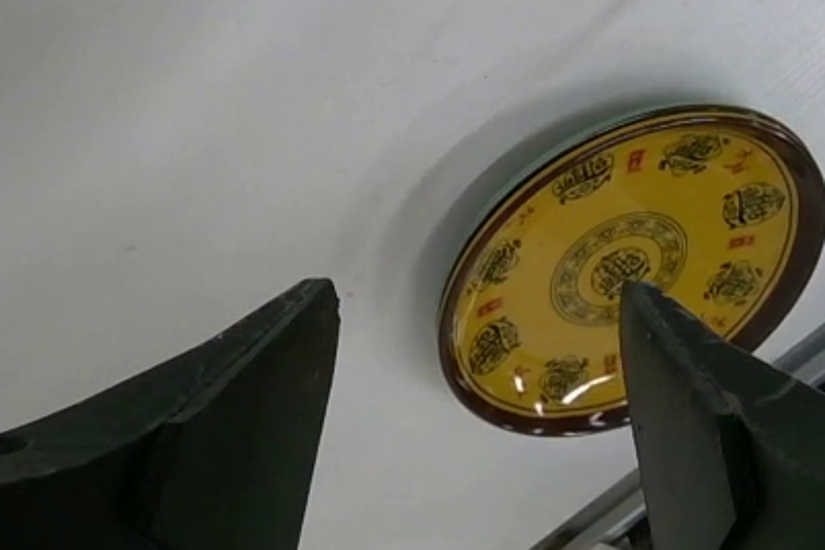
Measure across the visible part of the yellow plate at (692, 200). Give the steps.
True size ≈ 14.6 cm
Edge pixels: (446, 373), (811, 160)
Size in the image = √((811 - 446)² + (373 - 160)²) = 423 px
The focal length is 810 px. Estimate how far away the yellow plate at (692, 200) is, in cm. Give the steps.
Depth = focal length × true size / size in the image = 810 × 14.6 / 423 = 28.0 cm
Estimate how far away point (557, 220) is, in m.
0.267
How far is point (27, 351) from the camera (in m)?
0.243
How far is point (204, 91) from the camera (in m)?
0.210
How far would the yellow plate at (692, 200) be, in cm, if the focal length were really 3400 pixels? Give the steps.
Depth = focal length × true size / size in the image = 3400 × 14.6 / 423 = 117.4 cm
